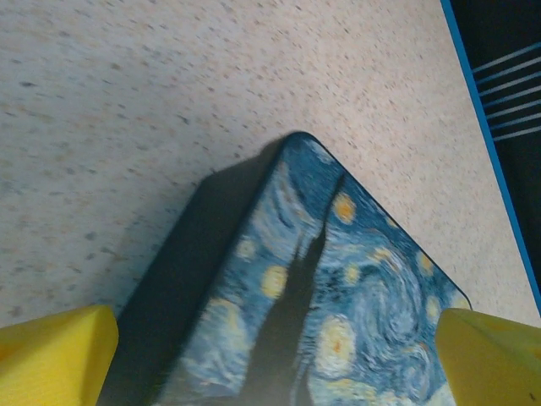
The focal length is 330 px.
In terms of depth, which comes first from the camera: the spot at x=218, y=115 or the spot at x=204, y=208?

spot at x=204, y=208

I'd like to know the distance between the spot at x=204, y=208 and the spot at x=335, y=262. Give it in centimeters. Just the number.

6.1

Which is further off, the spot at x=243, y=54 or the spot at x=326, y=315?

spot at x=243, y=54

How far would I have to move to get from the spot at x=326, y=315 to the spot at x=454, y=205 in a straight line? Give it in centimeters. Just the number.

31.8

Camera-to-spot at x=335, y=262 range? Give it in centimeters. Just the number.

13.2

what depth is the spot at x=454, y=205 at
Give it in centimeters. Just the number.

37.7

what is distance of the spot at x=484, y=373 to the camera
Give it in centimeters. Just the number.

7.3

